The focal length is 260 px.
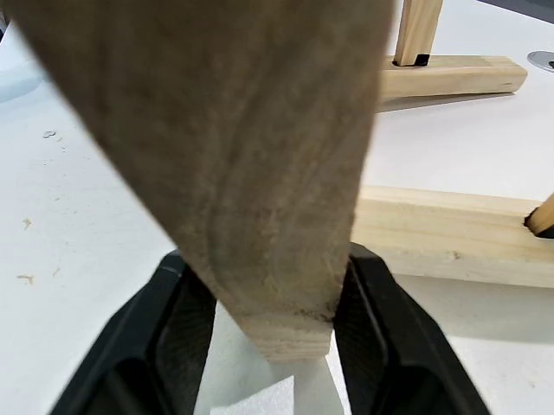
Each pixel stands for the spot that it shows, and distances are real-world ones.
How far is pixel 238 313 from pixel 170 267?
2.2cm

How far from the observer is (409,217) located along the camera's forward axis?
0.130 metres

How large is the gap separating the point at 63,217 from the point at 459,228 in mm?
232

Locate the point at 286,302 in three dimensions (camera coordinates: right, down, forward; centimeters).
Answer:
(0.3, 2.0, 6.8)

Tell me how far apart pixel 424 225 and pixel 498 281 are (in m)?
0.042

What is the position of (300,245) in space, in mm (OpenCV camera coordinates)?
(5, 5, 55)

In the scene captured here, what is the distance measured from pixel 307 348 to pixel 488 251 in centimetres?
9.0

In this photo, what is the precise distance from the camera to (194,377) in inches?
2.81

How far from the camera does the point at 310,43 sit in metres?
0.035

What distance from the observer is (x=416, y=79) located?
24.1 centimetres

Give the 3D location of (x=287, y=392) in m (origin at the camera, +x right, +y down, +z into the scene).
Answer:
(0.005, 0.070, 0.109)

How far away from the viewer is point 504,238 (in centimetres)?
12.0

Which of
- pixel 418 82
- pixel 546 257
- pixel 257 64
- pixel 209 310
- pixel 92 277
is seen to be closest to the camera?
pixel 257 64

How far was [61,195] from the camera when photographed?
0.186 metres

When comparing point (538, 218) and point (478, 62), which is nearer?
point (538, 218)

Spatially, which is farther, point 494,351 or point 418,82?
point 418,82

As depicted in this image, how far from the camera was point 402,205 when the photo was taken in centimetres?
13.6

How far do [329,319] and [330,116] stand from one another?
0.204ft

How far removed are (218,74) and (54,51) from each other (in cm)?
2.0

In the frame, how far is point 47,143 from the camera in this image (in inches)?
8.95

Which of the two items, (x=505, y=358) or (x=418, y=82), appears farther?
(x=418, y=82)

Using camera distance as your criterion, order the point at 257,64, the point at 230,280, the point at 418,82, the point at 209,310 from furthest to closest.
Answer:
1. the point at 418,82
2. the point at 209,310
3. the point at 230,280
4. the point at 257,64

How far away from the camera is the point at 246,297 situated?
2.52 inches
